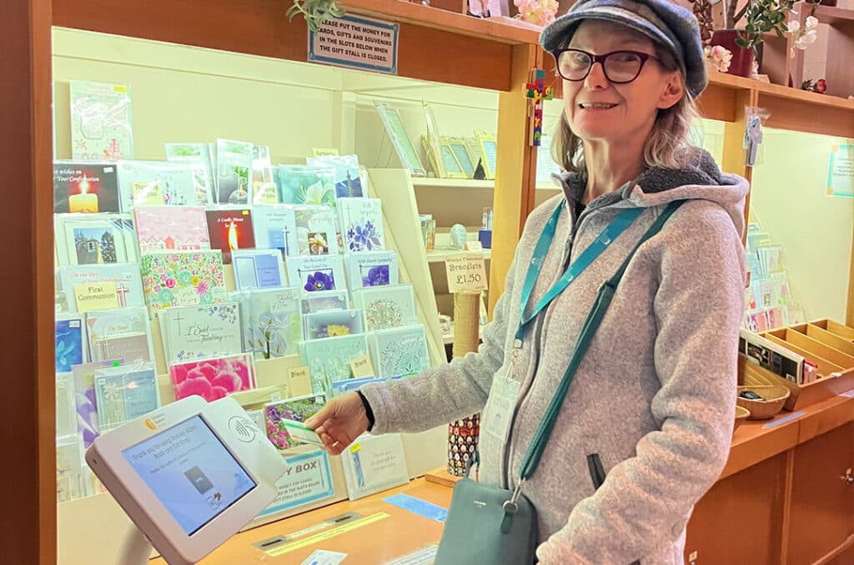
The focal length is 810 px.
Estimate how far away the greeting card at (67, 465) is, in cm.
169.5
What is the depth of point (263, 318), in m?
2.17
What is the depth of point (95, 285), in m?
1.89
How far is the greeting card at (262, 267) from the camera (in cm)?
219.5
